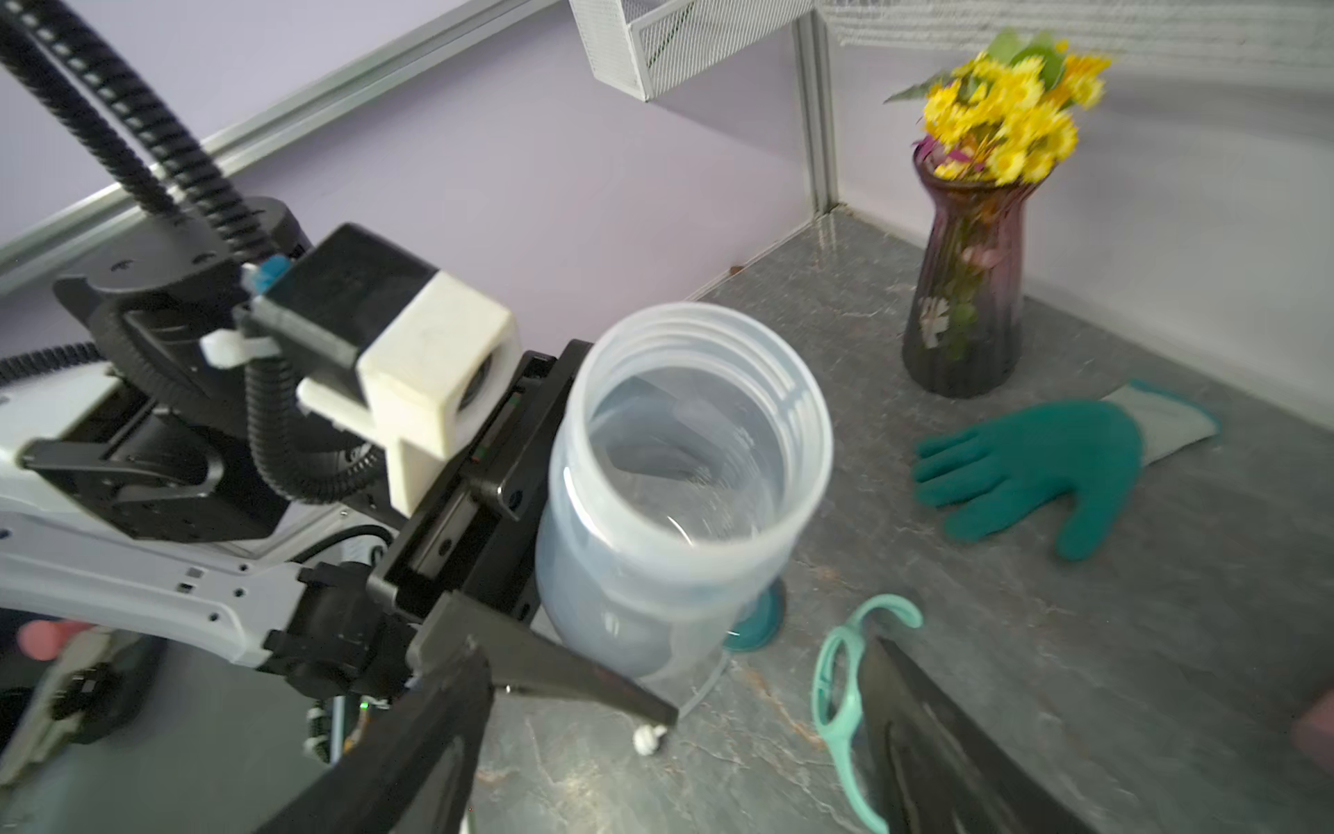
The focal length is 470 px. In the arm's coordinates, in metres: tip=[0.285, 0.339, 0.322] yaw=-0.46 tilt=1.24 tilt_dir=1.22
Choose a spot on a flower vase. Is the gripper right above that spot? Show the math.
Flower vase: at (961, 337)
Going straight down, the gripper lands at: (822, 820)
Offset right in the image ≈ 0.194 m
Offset up in the image ≈ 0.305 m
Image right, in the arm's axes = (cos(yaw), sin(yaw)) = (cos(-0.46), sin(-0.46)) = (0.896, -0.444)
Image up, in the arm's axes = (-sin(yaw), cos(yaw)) = (0.444, 0.896)
Move = offset right × image right + offset up × image up = 0.194 × (0.896, -0.444) + 0.305 × (0.444, 0.896) = (0.309, 0.187) m
Goal = tip + move = (0.285, 0.339) + (0.309, 0.187) = (0.594, 0.526) m
Length of the move = √(0.309² + 0.187²) = 0.361 m
Lined up (within 0.02 m)? 0.361 ≥ 0.02, so no
